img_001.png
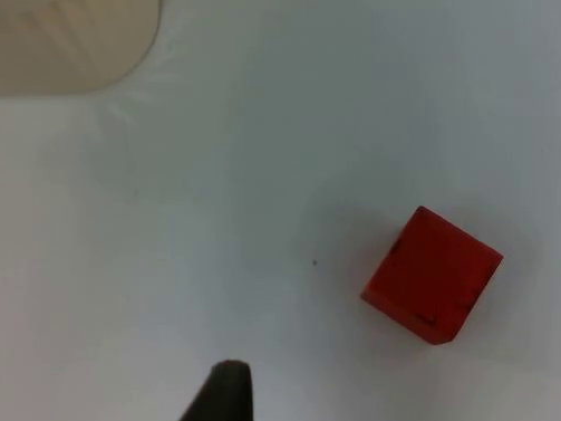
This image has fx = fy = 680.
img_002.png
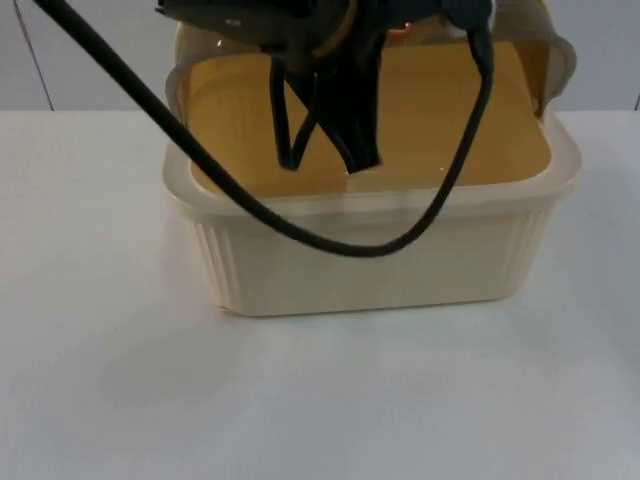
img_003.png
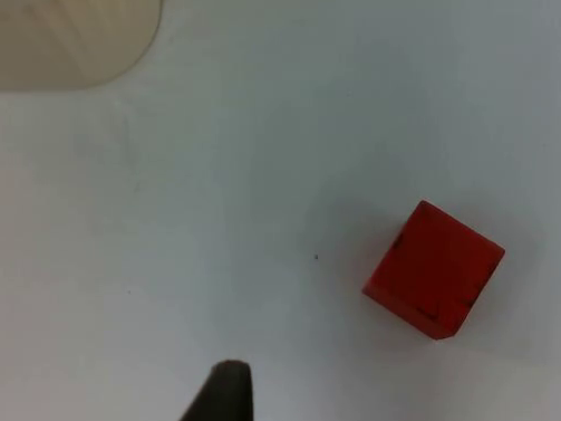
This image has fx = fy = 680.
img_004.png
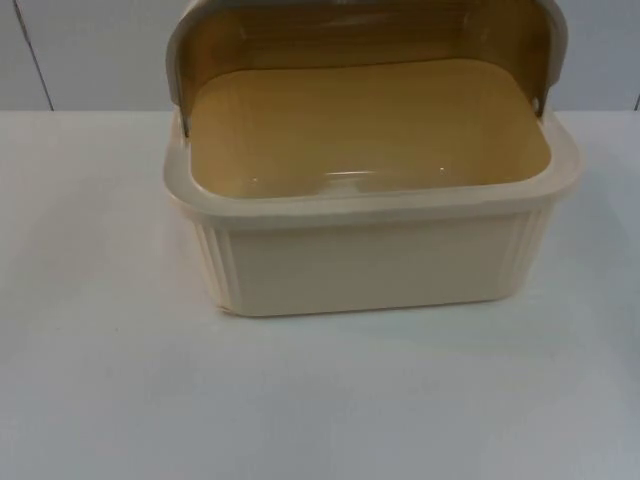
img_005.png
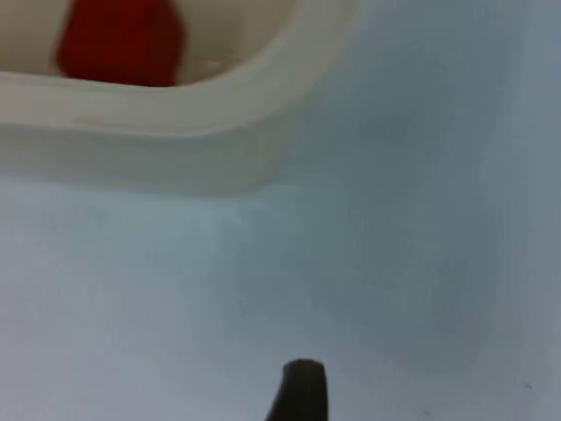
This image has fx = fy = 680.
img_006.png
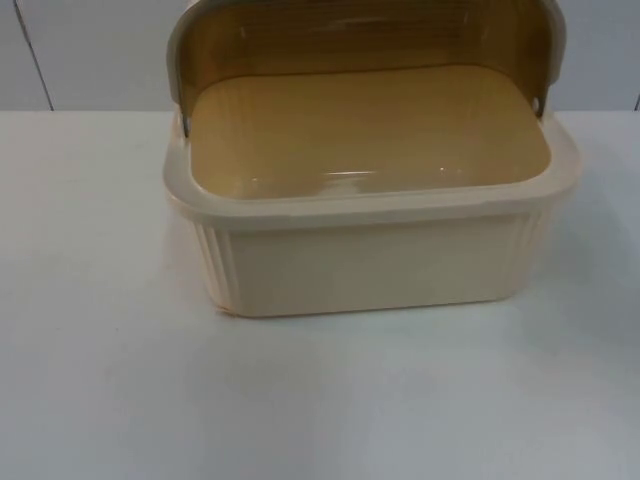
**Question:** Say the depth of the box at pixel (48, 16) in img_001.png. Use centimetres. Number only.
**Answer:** 31.9

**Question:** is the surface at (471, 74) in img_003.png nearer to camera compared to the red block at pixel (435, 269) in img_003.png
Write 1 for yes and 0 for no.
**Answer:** 0

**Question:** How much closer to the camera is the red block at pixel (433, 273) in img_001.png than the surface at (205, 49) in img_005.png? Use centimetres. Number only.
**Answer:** 9.1

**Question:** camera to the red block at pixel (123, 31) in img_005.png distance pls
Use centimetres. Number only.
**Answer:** 37.8

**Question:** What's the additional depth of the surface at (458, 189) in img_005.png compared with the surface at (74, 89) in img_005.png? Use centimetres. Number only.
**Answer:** 12.6

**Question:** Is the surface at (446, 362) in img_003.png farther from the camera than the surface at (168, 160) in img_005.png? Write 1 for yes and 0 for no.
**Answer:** 1

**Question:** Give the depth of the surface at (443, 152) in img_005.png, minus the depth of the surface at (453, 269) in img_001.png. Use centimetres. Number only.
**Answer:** 7.1

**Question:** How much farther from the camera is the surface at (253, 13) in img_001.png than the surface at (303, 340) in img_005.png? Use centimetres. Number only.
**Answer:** 6.2

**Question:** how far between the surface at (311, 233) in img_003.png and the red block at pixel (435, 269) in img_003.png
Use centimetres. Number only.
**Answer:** 8.7

